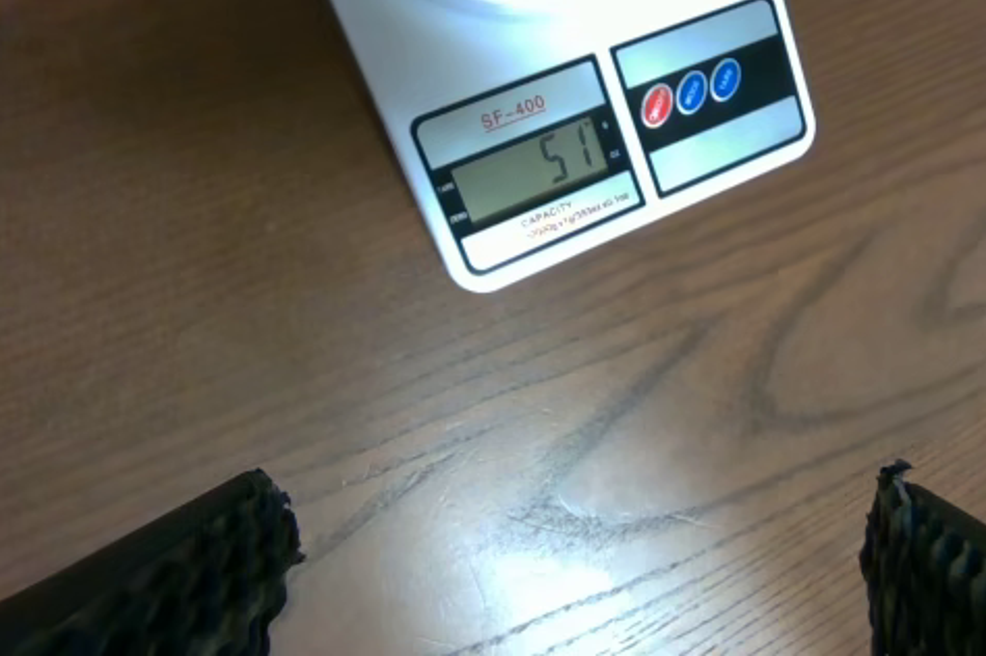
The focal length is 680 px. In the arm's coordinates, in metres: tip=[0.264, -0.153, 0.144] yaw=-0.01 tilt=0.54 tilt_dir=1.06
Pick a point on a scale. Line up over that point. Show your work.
Scale: at (586, 82)
Spot straight below the gripper: (464, 381)
Offset right in the image ≈ 0.037 m
Offset up in the image ≈ 0.104 m
Image right, in the arm's axes = (cos(yaw), sin(yaw)) = (cos(-0.01), sin(-0.01)) = (1.000, -0.010)
Image up, in the arm's axes = (-sin(yaw), cos(yaw)) = (0.010, 1.000)
Move = offset right * image right + offset up * image up = 0.037 * (1.000, -0.010) + 0.104 * (0.010, 1.000) = (0.038, 0.104) m
Goal = tip + move = (0.264, -0.153) + (0.038, 0.104) = (0.302, -0.049) m
Length of the move = sqrt(0.038^2 + 0.104^2) = 0.111 m
Already lined up (within 0.02 m)? 0.111 >= 0.02, so no
